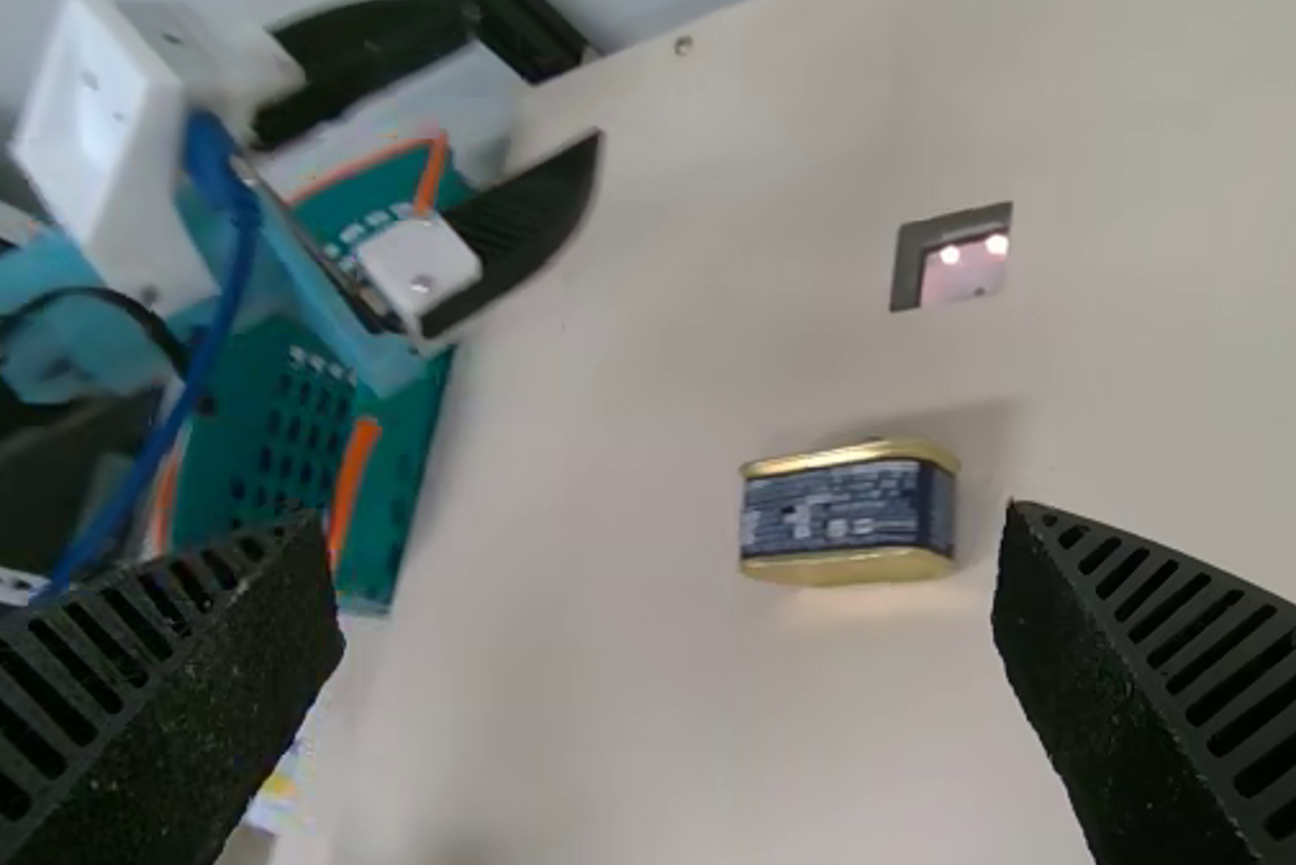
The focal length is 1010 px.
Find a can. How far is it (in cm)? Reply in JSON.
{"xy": [848, 517], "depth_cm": 43.4}
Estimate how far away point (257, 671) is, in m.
0.101
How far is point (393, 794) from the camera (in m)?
0.647
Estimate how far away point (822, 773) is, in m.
0.466
